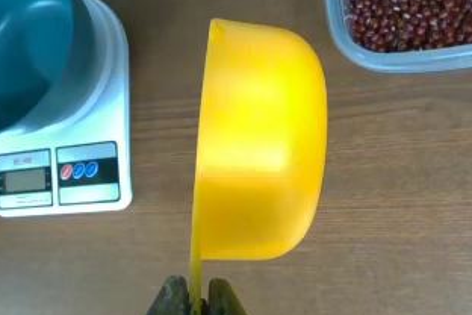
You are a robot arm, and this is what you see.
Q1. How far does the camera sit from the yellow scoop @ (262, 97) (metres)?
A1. About 0.101 metres

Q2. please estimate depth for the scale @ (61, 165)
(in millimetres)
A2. About 470 millimetres

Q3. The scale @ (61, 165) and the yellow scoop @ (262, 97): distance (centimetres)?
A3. About 40.0 centimetres

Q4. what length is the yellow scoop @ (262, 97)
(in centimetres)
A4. About 5.2 centimetres

